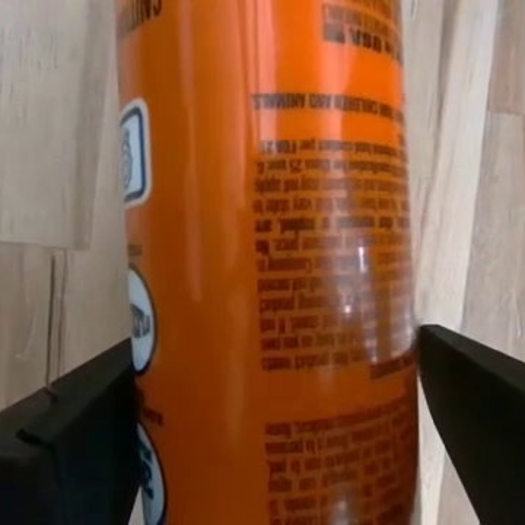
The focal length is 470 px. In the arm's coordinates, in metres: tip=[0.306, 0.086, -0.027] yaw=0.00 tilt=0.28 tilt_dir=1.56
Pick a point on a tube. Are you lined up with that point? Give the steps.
Tube: at (269, 219)
Where the gripper would land: (304, 342)
Offset right in the image: about -0.009 m
Offset up in the image: about 0.028 m
Image right, in the arm's axes = (cos(yaw), sin(yaw)) = (cos(0.00), sin(0.00)) = (1.000, 0.000)
Image up, in the arm's axes = (-sin(yaw), cos(yaw)) = (0.000, 1.000)
Move = offset right * image right + offset up * image up = -0.009 * (1.000, 0.000) + 0.028 * (0.000, 1.000) = (-0.009, 0.028) m
Target = tip + move = (0.306, 0.086) + (-0.009, 0.028) = (0.297, 0.114) m
Distance to move = sqrt((-0.009)^2 + 0.028^2) = 0.029 m
Lined up (within 0.02 m)? 0.029 >= 0.02, so no
